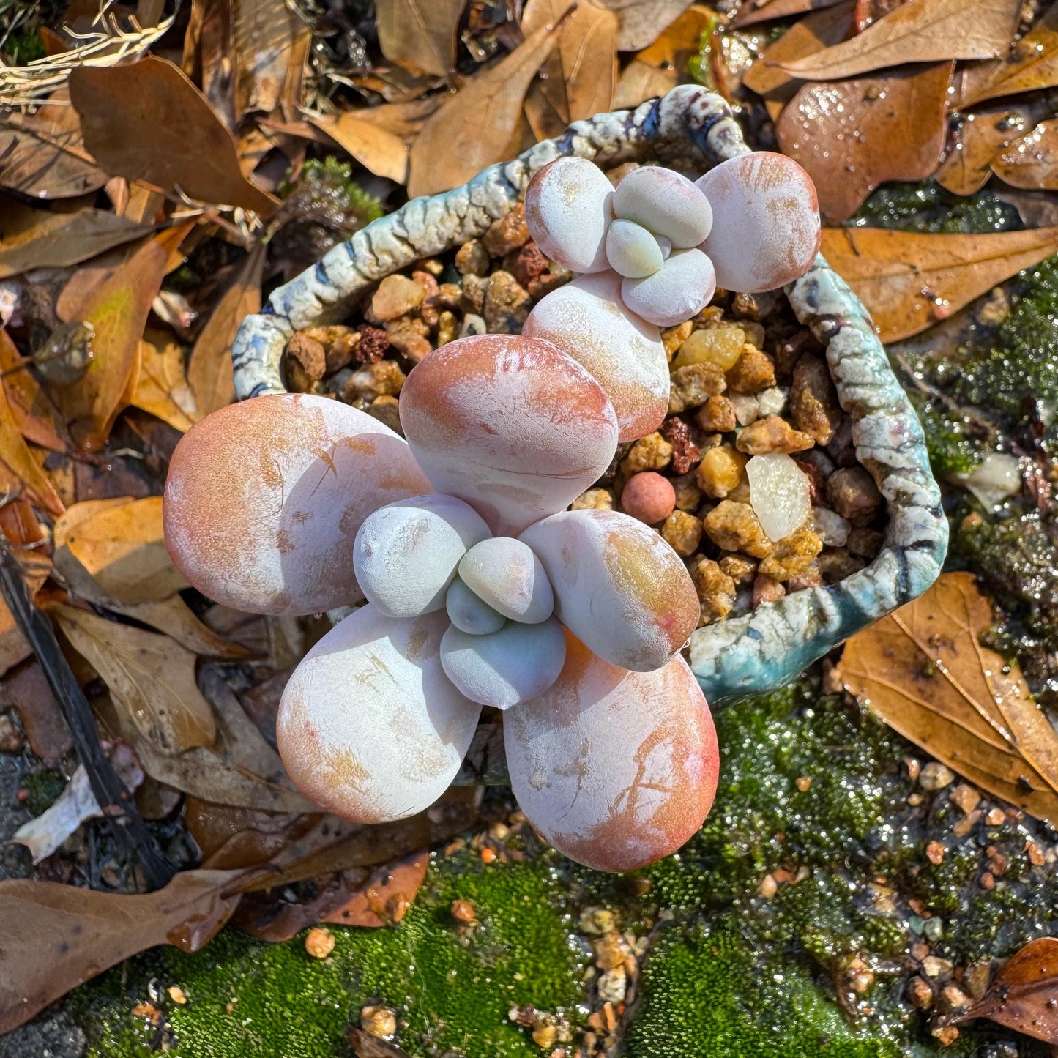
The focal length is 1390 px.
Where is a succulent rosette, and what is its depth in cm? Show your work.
Pixel: (460, 598)
Edge pixels: (244, 403), (706, 813)
Size in pixels = √((706 − 244)² + (813 − 403)²) = 618 px
Real size ≈ 8.1 cm
Distance from the camera = focal length × real size ÷ size in pixels = 1390 × 8.1 ÷ 618 = 18.2 cm
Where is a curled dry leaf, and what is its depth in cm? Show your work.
Pixel: (112, 345)
Edge pixels: (78, 442), (148, 239)
Size in pixels = √((148 − 78)² + (442 − 239)²) = 215 px
Real size ≈ 4.1 cm
Distance from the camera = focal length × real size ÷ size in pixels = 1390 × 4.1 ÷ 215 = 26.5 cm
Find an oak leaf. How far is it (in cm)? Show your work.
Pixel: (161, 132)
Edge pixels: (72, 73), (273, 211)
Size in pixels = √((273 − 72)² + (211 − 73)²) = 244 px
Real size ≈ 4.3 cm
Distance from the camera = focal length × real size ÷ size in pixels = 1390 × 4.3 ÷ 244 = 24.5 cm
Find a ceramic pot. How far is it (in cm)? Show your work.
Pixel: (815, 307)
Edge pixels: (413, 201), (936, 572)
Size in pixels = √((936 − 413)² + (572 − 201)²) = 641 px
Real size ≈ 10.0 cm
Distance from the camera = focal length × real size ÷ size in pixels = 1390 × 10.0 ÷ 641 = 21.7 cm
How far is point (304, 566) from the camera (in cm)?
19.1
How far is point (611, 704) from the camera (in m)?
0.183
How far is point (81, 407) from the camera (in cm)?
26.9
